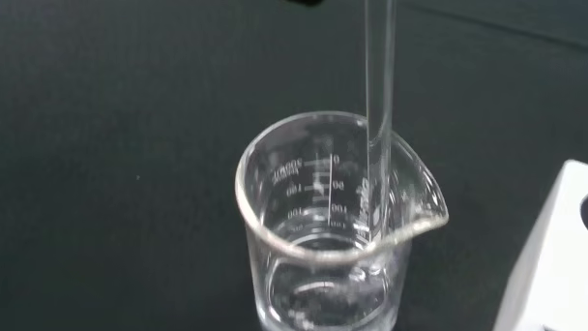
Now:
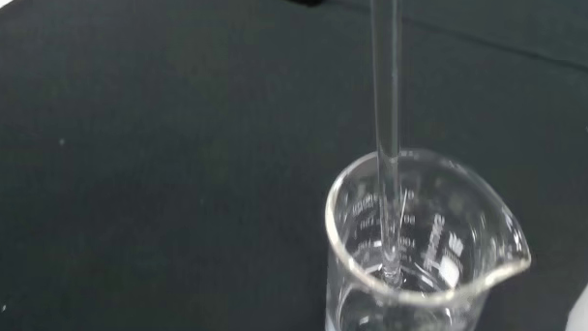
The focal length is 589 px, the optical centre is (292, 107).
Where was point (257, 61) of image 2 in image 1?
[203, 37]
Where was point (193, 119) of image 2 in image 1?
[134, 98]
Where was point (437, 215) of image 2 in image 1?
[364, 178]
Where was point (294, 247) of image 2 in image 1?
[232, 221]
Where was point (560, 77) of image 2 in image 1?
[508, 43]
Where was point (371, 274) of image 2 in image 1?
[305, 243]
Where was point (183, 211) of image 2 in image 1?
[119, 190]
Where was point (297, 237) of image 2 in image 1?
[236, 211]
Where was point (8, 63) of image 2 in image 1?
out of view
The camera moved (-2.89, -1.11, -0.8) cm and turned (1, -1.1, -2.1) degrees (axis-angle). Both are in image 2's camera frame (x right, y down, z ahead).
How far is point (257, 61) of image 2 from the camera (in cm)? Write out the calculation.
Same point in image 1: (203, 37)
Lens distortion: small
Corrected for the turn = (203, 37) rotated by (-1, 1.1, 2.1) degrees = (217, 45)
Disparity in x = 217 - 257 = -40 px
Pixels from centre = 217 - 292 = -75 px
Depth = (focal length * move right - pixels from centre * move ahead) / disparity = (589 * (-2.89) - (-75) * (-0.8)) / (-40) = (-1702.21 - 60) / (-40) = -1762.21 / (-40) = 44.1 cm
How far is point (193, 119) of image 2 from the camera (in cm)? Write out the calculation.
Same point in image 1: (134, 98)
Lens distortion: small
Corrected for the turn = (134, 98) rotated by (-1, 1.1, 2.1) degrees = (146, 103)
Disparity in x = 146 - 193 = -47 px
Pixels from centre = 146 - 292 = -146 px
Depth = (focal length * move right - pixels from centre * move ahead) / disparity = (589 * (-2.89) - (-146) * (-0.8)) / (-47) = (-1702.21 - 116.8) / (-47) = -1819.01 / (-47) = 38.7 cm
